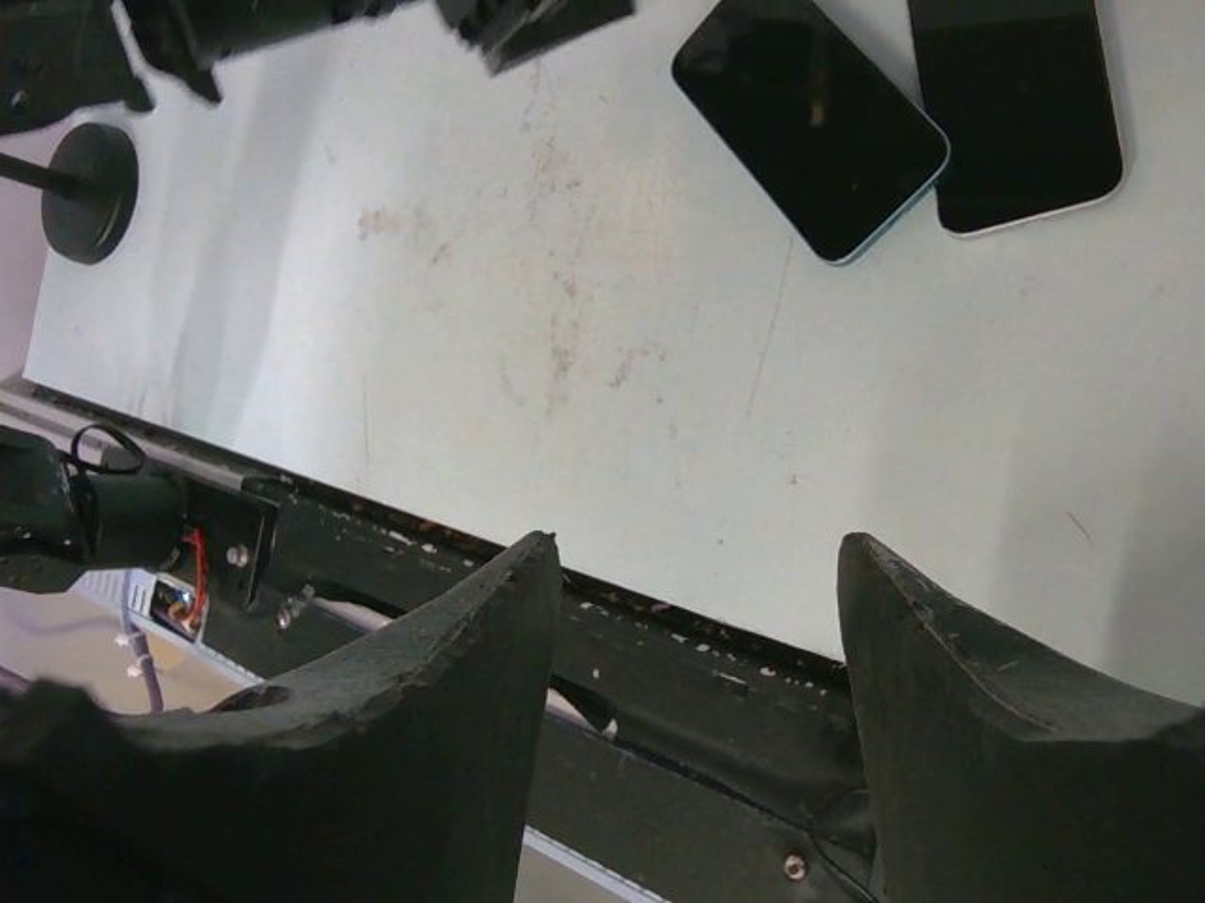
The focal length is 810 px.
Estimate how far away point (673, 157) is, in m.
0.403
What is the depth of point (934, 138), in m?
0.336
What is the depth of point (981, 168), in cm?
32.7
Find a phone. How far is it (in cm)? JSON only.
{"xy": [835, 140], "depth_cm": 35.8}
